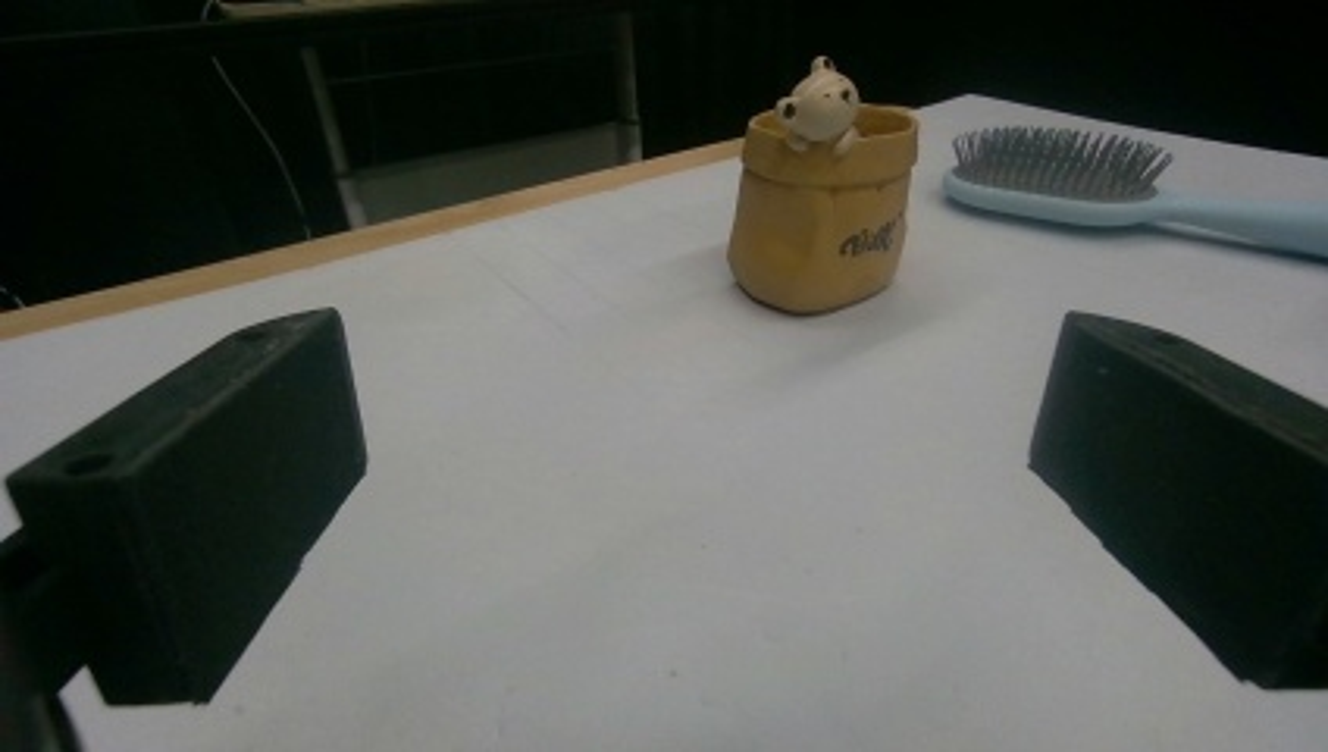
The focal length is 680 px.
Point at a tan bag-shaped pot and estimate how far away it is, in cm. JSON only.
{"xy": [822, 211], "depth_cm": 28.6}
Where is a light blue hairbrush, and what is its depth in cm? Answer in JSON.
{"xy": [1138, 186], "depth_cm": 37.3}
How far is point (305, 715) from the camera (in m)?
0.161
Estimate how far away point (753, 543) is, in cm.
20.1
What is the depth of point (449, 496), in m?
0.222
